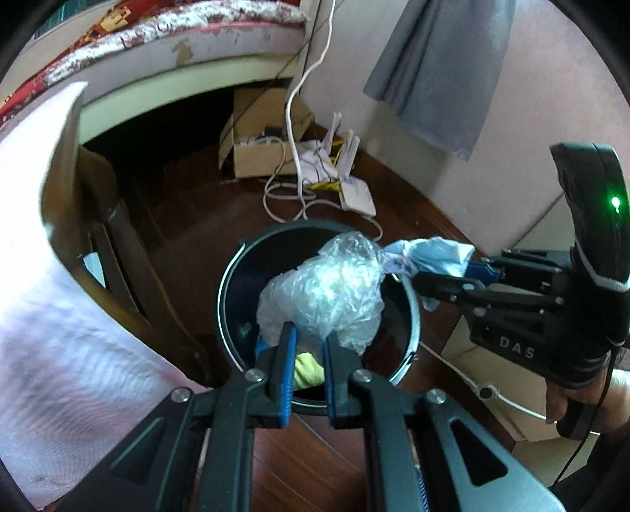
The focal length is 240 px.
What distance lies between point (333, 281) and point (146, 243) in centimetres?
60.5

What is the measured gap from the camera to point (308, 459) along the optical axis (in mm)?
359

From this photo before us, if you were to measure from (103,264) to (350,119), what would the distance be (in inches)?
33.83

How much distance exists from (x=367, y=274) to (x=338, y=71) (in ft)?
2.759

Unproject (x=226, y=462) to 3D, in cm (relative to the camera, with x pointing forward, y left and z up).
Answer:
(4.1, 1.9, -4.6)

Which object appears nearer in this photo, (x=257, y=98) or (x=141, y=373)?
(x=141, y=373)

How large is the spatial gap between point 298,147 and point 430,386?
0.753 meters

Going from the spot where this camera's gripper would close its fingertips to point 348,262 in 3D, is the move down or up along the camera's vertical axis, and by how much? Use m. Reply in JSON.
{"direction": "up", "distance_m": 0.039}

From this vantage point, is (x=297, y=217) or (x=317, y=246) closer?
(x=317, y=246)

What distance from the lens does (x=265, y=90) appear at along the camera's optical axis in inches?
26.98

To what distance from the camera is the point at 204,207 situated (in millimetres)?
625

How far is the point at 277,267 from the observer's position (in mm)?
364

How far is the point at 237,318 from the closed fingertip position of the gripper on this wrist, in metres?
0.198

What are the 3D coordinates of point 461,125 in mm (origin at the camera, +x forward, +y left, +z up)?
(352, -315, 294)

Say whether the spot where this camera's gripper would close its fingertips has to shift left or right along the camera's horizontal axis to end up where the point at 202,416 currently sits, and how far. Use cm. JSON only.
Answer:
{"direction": "left", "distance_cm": 3.3}

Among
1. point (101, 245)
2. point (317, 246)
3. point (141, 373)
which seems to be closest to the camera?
point (141, 373)

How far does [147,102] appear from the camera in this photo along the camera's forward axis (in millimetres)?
411

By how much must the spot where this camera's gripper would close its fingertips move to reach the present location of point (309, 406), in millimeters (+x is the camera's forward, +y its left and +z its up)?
(74, -3, -97)

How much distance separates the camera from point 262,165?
669 millimetres

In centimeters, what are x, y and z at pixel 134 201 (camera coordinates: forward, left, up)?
(59.8, 54.8, 21.6)

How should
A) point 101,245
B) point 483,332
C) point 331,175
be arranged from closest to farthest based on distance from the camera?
point 483,332 < point 101,245 < point 331,175

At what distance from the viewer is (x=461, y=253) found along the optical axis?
0.138m

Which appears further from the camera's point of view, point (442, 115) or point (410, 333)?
point (442, 115)

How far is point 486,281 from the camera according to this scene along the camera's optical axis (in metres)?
0.139

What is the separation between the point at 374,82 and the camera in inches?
16.69

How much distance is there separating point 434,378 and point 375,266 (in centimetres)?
50.5
